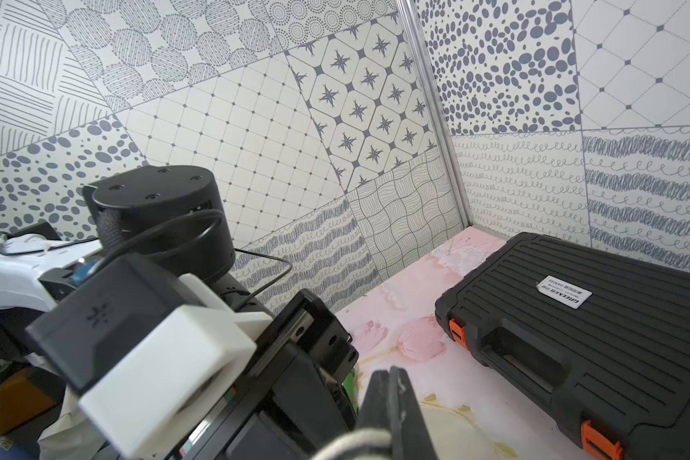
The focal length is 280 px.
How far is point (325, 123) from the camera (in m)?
0.70
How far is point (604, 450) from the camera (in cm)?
29.1
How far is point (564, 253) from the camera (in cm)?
50.9
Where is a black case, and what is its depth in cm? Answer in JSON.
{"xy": [659, 362], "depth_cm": 31.3}
